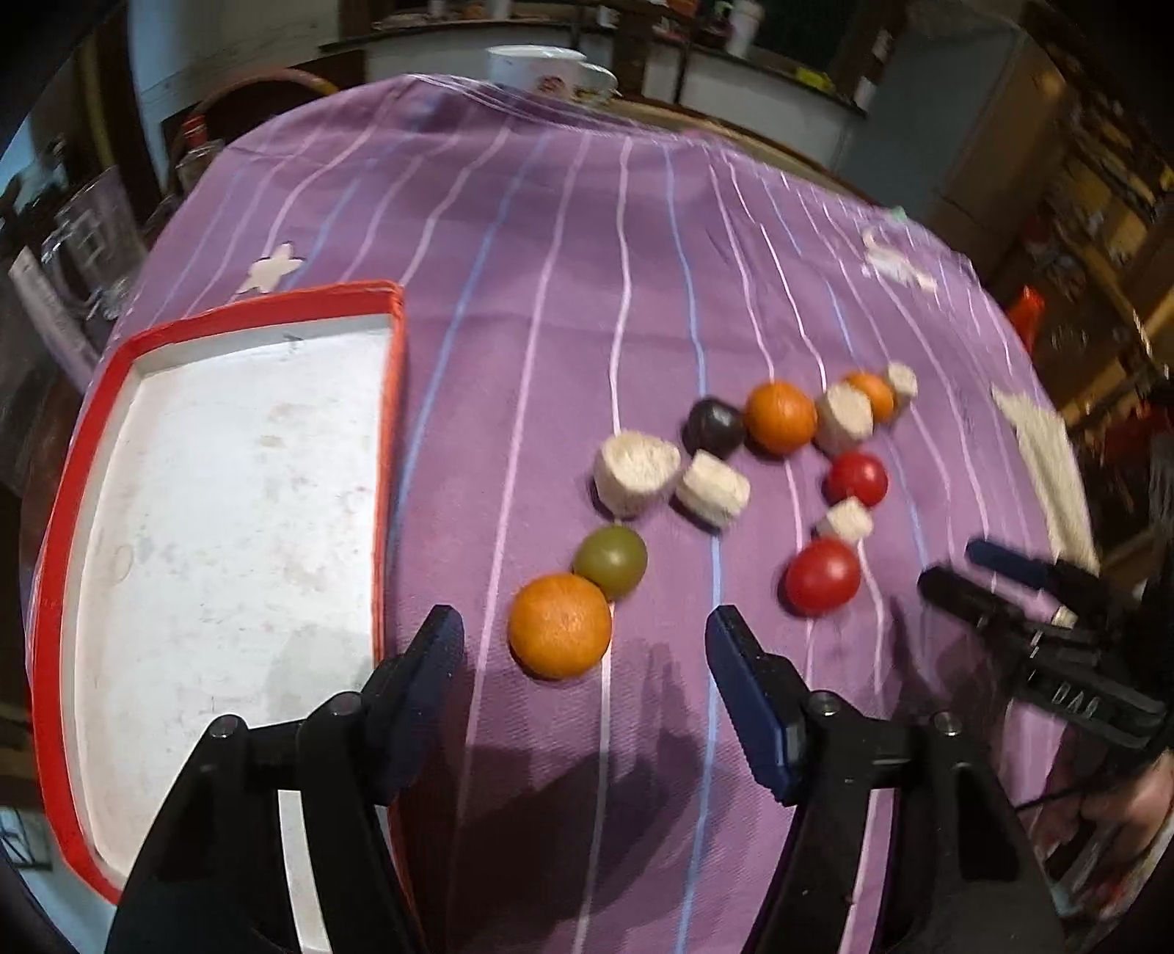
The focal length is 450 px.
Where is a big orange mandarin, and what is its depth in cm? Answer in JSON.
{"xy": [560, 617], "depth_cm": 13.8}
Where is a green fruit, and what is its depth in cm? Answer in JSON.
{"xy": [613, 558], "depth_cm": 15.6}
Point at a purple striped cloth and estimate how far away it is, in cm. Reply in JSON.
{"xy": [593, 273], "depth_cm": 24.9}
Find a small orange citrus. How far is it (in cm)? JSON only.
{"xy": [878, 392], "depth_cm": 21.0}
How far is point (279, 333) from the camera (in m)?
0.195
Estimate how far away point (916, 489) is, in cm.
21.8
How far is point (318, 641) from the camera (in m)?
0.141
